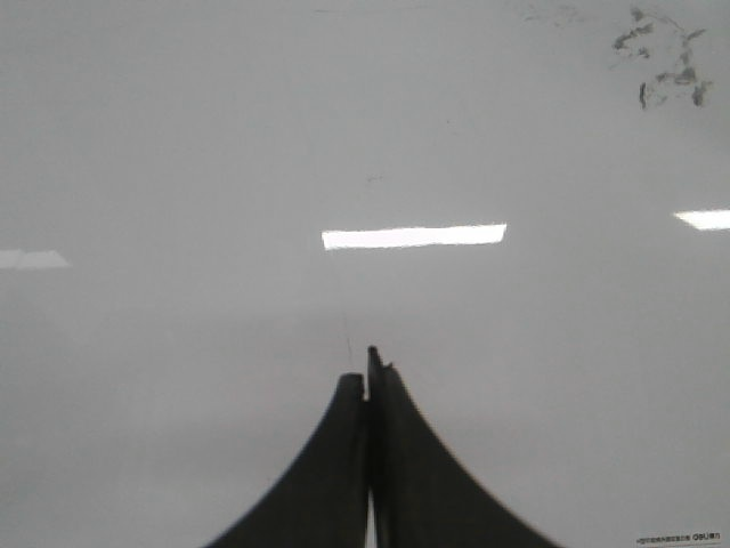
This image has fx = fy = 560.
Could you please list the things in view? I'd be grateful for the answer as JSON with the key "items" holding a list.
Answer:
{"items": ["pale glossy surface", "dark gripper fingers", "bright light reflections", "dark smudges", "small label with printed text"]}
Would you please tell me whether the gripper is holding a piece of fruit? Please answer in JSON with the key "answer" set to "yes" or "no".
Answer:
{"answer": "no"}
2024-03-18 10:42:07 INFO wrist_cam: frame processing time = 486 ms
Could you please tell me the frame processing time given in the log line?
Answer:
The frame processing time was 486 ms.
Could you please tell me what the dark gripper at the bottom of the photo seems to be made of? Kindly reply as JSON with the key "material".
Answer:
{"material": "plastic"}
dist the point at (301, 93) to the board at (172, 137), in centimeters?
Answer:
I'd say 8 centimetres.
